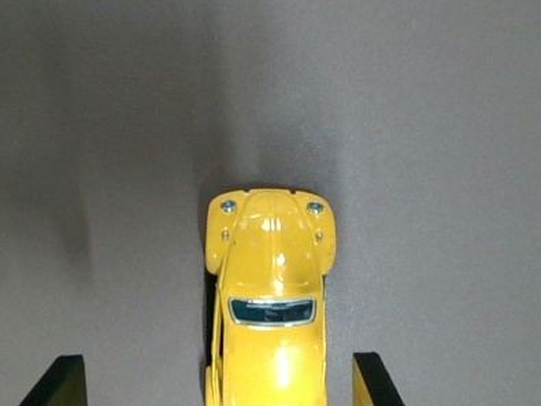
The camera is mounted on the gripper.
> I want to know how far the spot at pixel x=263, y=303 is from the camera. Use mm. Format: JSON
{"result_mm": 176}
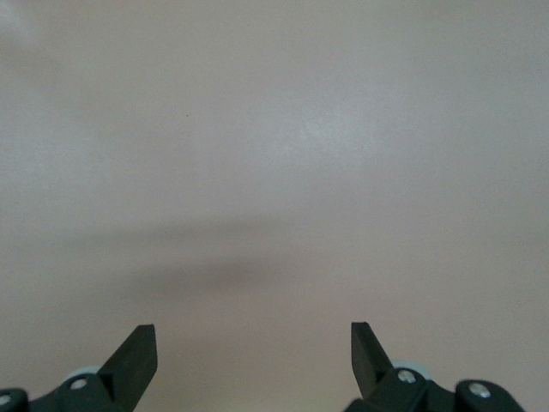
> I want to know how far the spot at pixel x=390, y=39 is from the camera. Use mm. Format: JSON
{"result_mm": 583}
